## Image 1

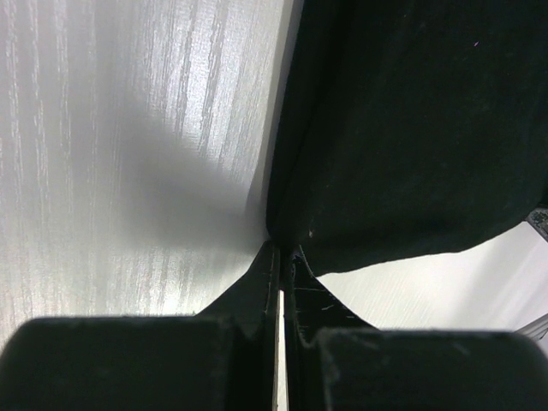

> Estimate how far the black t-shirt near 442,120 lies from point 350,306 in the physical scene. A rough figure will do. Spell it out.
five inches
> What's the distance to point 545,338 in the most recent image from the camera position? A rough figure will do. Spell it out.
twenty-eight inches
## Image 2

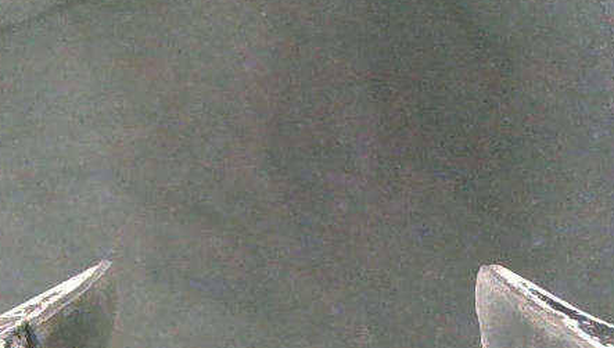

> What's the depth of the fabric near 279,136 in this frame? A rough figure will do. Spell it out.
nine inches
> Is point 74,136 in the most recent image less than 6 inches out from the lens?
no
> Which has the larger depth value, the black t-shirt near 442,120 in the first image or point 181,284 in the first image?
the black t-shirt near 442,120 in the first image
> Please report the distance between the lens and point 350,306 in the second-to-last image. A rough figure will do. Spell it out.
nine inches
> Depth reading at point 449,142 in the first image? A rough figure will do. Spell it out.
seven inches
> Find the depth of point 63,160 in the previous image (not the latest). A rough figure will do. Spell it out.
four inches
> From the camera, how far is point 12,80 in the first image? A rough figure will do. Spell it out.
three inches
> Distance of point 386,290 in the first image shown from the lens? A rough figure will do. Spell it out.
nine inches
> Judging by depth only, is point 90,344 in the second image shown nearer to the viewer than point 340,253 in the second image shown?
yes
